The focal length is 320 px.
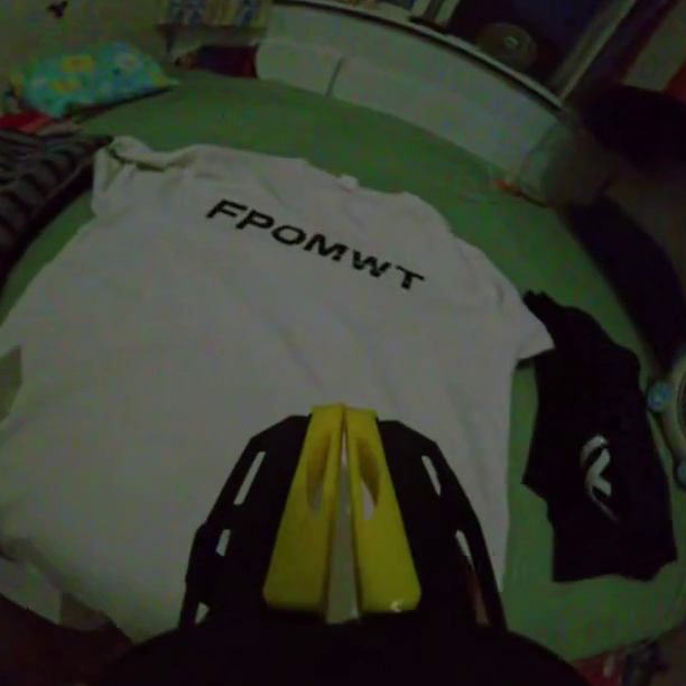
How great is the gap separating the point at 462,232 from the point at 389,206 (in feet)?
0.580

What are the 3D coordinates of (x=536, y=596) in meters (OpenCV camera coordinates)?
(0.217, 0.264, 0.227)

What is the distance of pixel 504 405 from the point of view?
348 millimetres

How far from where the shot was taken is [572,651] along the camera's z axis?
191 millimetres

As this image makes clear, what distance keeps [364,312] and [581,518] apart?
1.203 ft

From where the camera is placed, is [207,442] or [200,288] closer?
[207,442]

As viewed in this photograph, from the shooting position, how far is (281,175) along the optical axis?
1.801ft

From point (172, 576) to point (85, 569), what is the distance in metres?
0.077

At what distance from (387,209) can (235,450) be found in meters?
0.493

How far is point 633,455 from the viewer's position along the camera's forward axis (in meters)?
0.279

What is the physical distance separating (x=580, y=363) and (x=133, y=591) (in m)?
0.545

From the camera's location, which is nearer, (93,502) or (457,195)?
(93,502)

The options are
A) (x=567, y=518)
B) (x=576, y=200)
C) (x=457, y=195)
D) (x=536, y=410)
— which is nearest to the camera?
(x=567, y=518)

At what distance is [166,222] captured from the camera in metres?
0.399

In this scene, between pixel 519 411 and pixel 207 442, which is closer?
pixel 207 442

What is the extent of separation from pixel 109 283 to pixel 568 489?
1.956ft

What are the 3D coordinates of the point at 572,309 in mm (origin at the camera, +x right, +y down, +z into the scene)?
(350, -70, 418)

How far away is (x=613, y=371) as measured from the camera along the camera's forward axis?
1.158 ft

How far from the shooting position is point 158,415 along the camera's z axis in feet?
0.803

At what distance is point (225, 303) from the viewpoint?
0.340 metres

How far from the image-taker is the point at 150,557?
17.6 centimetres

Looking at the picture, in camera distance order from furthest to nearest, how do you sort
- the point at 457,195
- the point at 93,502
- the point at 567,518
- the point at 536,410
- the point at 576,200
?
the point at 576,200 → the point at 457,195 → the point at 536,410 → the point at 567,518 → the point at 93,502

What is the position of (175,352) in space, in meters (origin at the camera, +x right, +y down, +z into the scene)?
(-0.163, 0.003, 0.287)
